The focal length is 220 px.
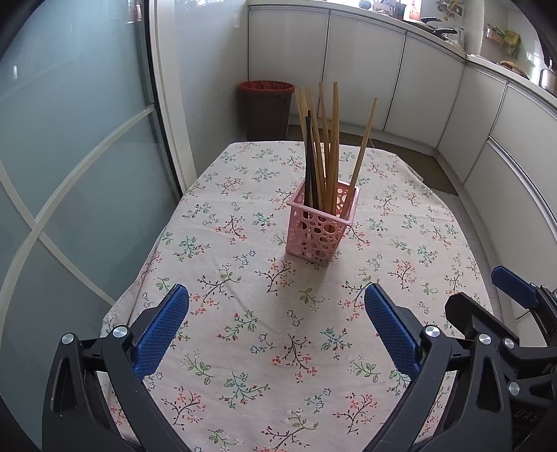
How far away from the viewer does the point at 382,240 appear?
345mm

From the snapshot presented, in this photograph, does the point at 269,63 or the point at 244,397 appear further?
the point at 269,63

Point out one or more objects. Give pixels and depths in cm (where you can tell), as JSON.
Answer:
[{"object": "frosted glass door", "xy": [66, 166]}, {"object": "red liner", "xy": [267, 86]}, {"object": "pink perforated holder", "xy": [322, 227], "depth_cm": 25.4}, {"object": "floral tablecloth", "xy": [243, 314], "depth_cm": 25.8}]

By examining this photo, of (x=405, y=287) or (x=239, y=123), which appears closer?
(x=405, y=287)

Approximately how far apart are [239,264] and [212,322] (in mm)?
94

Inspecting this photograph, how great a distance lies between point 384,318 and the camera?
0.08 meters

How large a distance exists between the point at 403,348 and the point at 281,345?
19.9 centimetres

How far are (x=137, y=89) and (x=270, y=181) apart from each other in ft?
1.00

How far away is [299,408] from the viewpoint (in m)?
0.18

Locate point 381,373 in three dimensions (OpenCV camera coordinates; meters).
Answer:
(0.130, 0.185, 0.205)

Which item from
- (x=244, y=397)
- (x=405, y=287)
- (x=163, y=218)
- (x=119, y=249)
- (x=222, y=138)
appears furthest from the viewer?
(x=222, y=138)

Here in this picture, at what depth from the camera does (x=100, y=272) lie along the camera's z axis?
21.2 cm

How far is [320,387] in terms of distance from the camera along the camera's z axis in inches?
7.81

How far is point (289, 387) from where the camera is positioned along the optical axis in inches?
7.83

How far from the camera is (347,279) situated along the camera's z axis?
0.970 feet

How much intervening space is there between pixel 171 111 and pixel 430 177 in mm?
1227

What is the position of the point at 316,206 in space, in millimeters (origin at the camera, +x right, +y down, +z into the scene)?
(50, -26, 284)

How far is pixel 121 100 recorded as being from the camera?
0.20m
